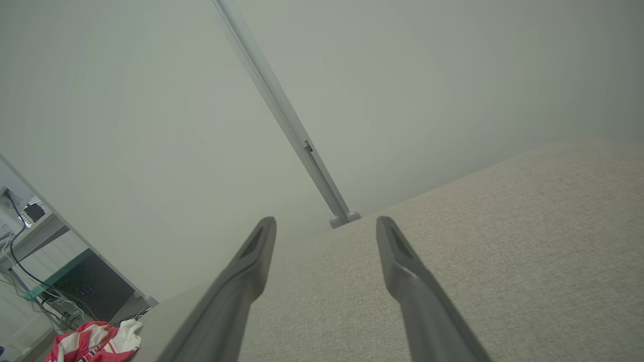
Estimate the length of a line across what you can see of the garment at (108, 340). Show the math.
Actual span ≈ 15.5 cm
Endpoints: (55, 340), (141, 340)
Span in pixels = 141 - 55 = 86 px
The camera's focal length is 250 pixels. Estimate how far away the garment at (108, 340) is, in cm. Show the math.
Depth = focal length · actual span / span in pixels = 250 · 15.5 / 86 = 45.1 cm
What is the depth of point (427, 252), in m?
0.31
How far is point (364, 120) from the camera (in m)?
0.66
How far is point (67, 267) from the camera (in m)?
1.74
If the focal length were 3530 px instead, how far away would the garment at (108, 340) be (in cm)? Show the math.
Depth = focal length · actual span / span in pixels = 3530 · 15.5 / 86 = 636.2 cm
